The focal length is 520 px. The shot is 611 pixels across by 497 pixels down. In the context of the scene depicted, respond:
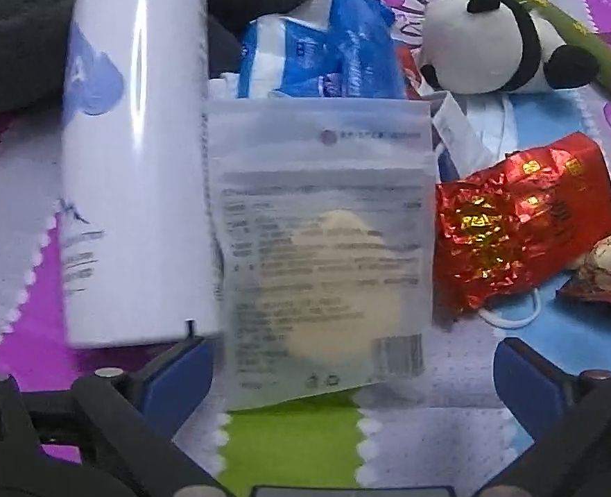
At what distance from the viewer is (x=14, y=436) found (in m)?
0.07

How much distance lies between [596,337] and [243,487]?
0.516ft

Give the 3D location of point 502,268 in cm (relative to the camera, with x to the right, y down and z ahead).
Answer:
(7.9, 0.8, 19.8)

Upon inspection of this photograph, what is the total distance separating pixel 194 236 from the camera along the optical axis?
0.561ft

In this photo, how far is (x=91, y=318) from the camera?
0.15 m

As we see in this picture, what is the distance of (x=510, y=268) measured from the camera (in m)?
0.20

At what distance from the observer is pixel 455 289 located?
200 mm

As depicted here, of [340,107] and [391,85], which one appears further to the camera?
[391,85]

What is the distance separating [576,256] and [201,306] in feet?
0.53

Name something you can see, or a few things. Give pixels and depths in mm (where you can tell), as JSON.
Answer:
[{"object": "blue plastic bag", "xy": [329, 53]}, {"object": "beige sponge", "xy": [329, 247], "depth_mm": 175}, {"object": "small plush panda", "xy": [502, 49], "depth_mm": 255}, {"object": "red foil packet", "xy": [523, 219], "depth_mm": 202}, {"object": "white bottle", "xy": [134, 136], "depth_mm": 165}, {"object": "long green soft toy", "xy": [564, 32]}]

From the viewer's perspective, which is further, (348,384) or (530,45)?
(530,45)

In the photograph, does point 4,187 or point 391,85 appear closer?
point 391,85

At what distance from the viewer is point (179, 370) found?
4.69 inches

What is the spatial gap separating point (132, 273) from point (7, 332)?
0.08 metres

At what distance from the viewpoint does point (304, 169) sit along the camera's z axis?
0.586 feet

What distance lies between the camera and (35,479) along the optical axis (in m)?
0.06

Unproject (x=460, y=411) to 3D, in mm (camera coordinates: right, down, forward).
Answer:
(57, 62, 182)

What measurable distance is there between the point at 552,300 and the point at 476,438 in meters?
0.07
